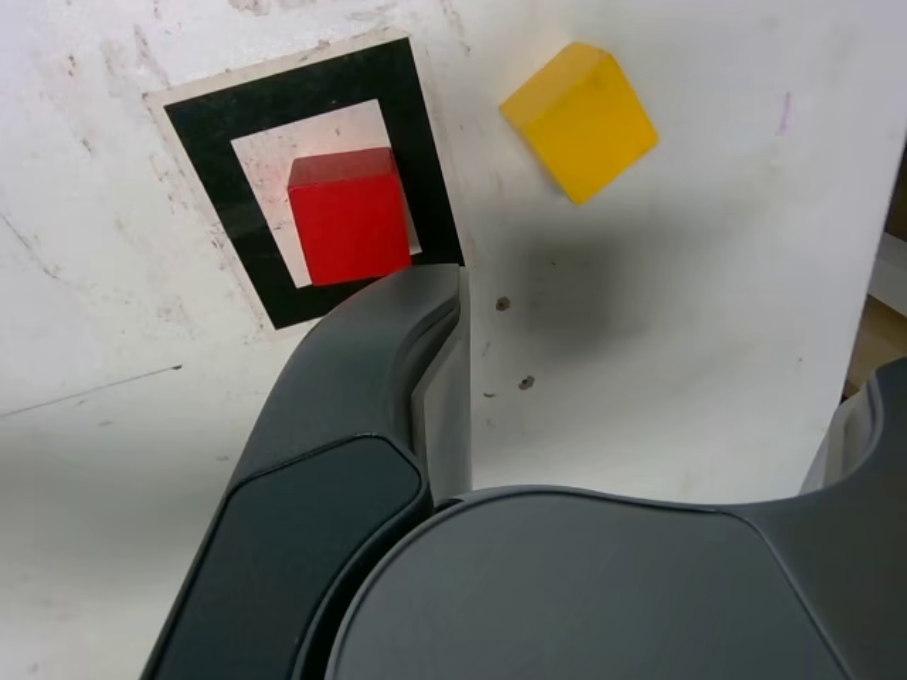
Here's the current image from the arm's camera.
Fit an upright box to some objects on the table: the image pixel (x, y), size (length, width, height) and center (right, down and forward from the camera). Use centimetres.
yellow cube: [578, 114]; [4.3, 4.1, 3.8]; [4.8, -8.9, 22.4] cm
red cube: [349, 210]; [4.2, 4.0, 4.1]; [-4.2, -5.4, 22.6] cm

